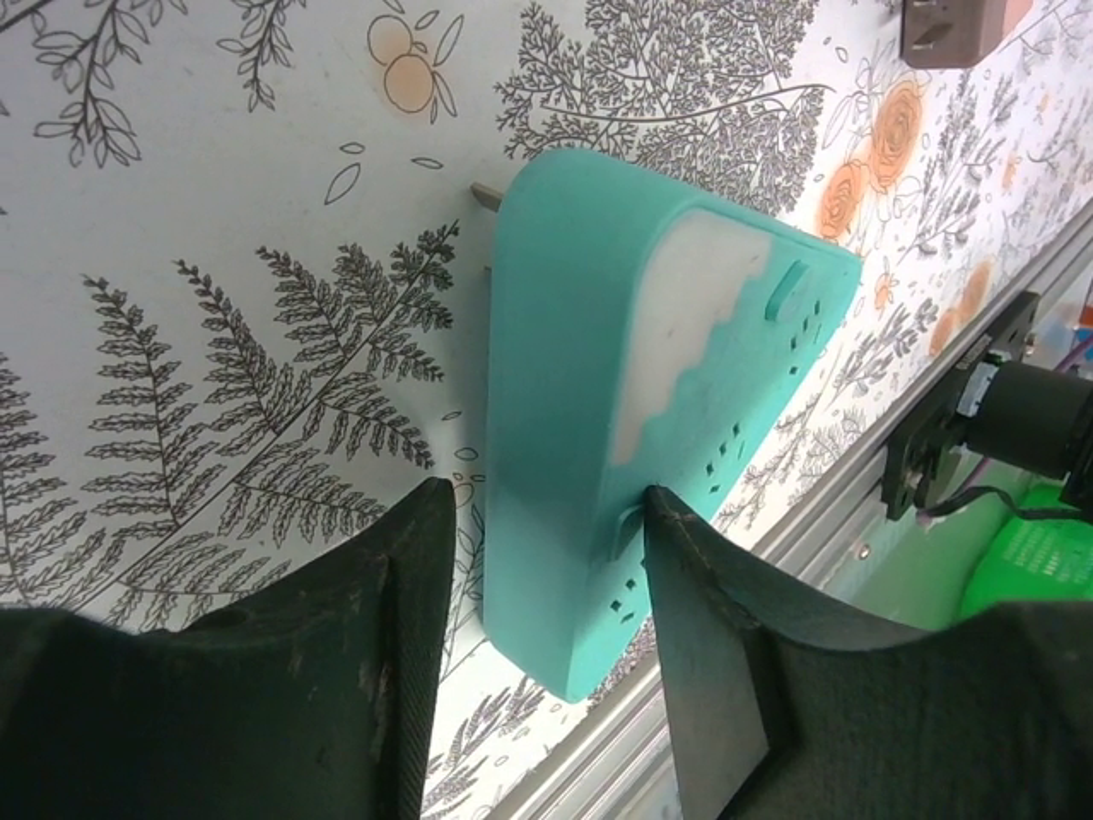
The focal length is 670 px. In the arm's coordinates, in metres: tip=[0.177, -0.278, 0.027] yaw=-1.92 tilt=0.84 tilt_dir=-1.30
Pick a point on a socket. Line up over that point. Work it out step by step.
Socket: at (581, 376)
Where the gripper would land: (545, 495)
Gap right in the picture ≈ -0.008 m, ignoring height (the point only appears right of the landing spot because of the viewpoint)
Gap up in the picture ≈ 0.036 m
Picture right, in the arm's axes = (cos(yaw), sin(yaw)) = (cos(-1.92), sin(-1.92)) = (-0.342, -0.940)
Picture up, in the arm's axes = (-sin(yaw), cos(yaw)) = (0.940, -0.342)
Move = gap right · picture right + gap up · picture up = -0.008 · (-0.342, -0.940) + 0.036 · (0.940, -0.342) = (0.037, -0.005) m
New position = tip + move = (0.177, -0.278) + (0.037, -0.005) = (0.214, -0.283) m
Length of the move = √(0.037² + (-0.005)²) = 0.037 m
Lined up to begin with (within 0.02 m)? 0.037 ≥ 0.02, so no
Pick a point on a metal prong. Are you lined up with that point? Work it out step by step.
Metal prong: at (485, 195)
Where the gripper would land: (545, 495)
Gap right in the picture ≈ 0.000 m
Gap up in the picture ≈ 0.063 m
Picture right, in the arm's axes = (cos(yaw), sin(yaw)) = (cos(-1.92), sin(-1.92)) = (-0.342, -0.940)
Picture up, in the arm's axes = (-sin(yaw), cos(yaw)) = (0.940, -0.342)
Move = gap right · picture right + gap up · picture up = 0.000 · (-0.342, -0.940) + 0.063 · (0.940, -0.342) = (0.059, -0.022) m
New position = tip + move = (0.177, -0.278) + (0.059, -0.022) = (0.236, -0.300) m
Length of the move = √(0.059² + (-0.022)²) = 0.063 m
Lined up (within 0.02 m)? 0.063 ≥ 0.02, so no
